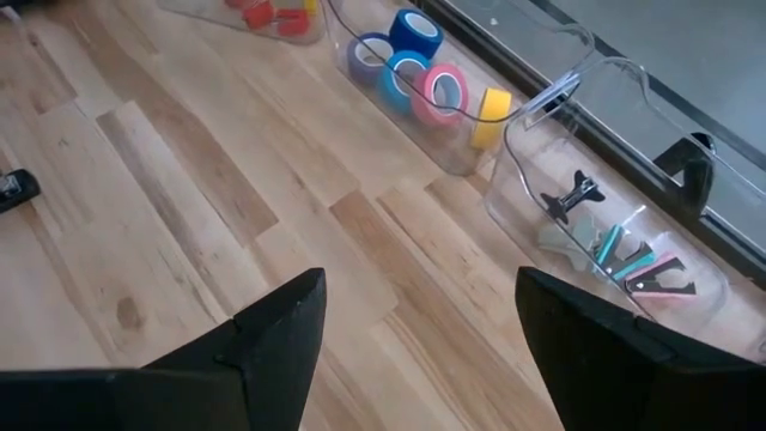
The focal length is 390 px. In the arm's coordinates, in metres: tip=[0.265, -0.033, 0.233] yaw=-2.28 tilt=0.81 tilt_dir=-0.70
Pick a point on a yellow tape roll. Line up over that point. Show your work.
Yellow tape roll: at (496, 102)
Going straight down, the gripper lands at: (402, 363)
Error right in the image ≈ 0.092 m
Error up in the image ≈ 0.236 m
Image right, in the arm's axes = (cos(yaw), sin(yaw)) = (cos(-2.28), sin(-2.28)) = (-0.651, -0.759)
Image up, in the arm's axes = (-sin(yaw), cos(yaw)) = (0.759, -0.651)
Move = error right × image right + error up × image up = 0.092 × (-0.651, -0.759) + 0.236 × (0.759, -0.651) = (0.119, -0.223) m
Target = tip + move = (0.265, -0.033) + (0.119, -0.223) = (0.384, -0.256) m
Length of the move = √(0.119² + (-0.223)²) = 0.253 m
Lined up before the move (within 0.02 m)? 0.253 ≥ 0.02, so no
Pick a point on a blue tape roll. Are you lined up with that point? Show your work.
Blue tape roll: at (415, 35)
Going straight down, the gripper lands at: (402, 363)
Error right in the image ≈ 0.017 m
Error up in the image ≈ 0.345 m
Image right, in the arm's axes = (cos(yaw), sin(yaw)) = (cos(-2.28), sin(-2.28)) = (-0.651, -0.759)
Image up, in the arm's axes = (-sin(yaw), cos(yaw)) = (0.759, -0.651)
Move = error right × image right + error up × image up = 0.017 × (-0.651, -0.759) + 0.345 × (0.759, -0.651) = (0.251, -0.237) m
Target = tip + move = (0.265, -0.033) + (0.251, -0.237) = (0.516, -0.270) m
Length of the move = √(0.251² + (-0.237)²) = 0.345 m
Lined up (within 0.02 m)? 0.345 ≥ 0.02, so no
